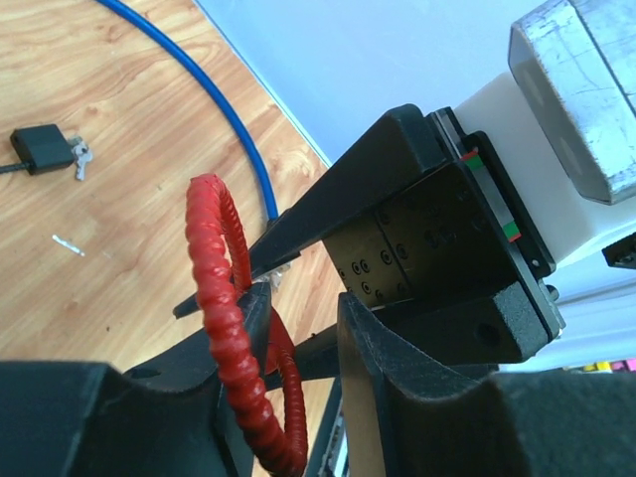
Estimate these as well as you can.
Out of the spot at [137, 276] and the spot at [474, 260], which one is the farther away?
The spot at [137, 276]
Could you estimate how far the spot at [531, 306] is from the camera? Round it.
12 cm
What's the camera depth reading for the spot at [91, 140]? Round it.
37 cm
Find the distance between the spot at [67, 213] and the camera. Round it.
33 cm
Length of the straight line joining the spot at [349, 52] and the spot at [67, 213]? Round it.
47 cm
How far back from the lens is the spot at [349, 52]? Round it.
63 cm
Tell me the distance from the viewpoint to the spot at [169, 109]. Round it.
45 cm
